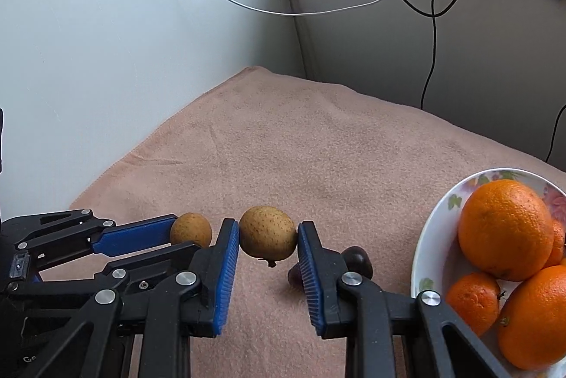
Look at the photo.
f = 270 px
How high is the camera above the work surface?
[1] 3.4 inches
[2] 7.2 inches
[2]
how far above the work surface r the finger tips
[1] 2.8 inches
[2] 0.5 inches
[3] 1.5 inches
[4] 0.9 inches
[1]
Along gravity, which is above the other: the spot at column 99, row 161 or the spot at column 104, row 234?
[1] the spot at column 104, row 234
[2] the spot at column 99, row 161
[1]
